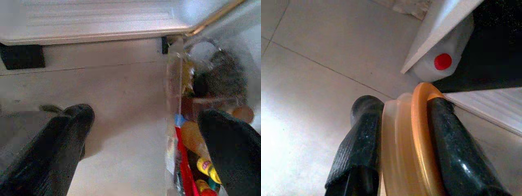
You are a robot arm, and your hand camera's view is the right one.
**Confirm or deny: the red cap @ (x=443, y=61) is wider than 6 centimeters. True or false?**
False.

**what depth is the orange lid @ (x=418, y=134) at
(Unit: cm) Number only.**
6.9

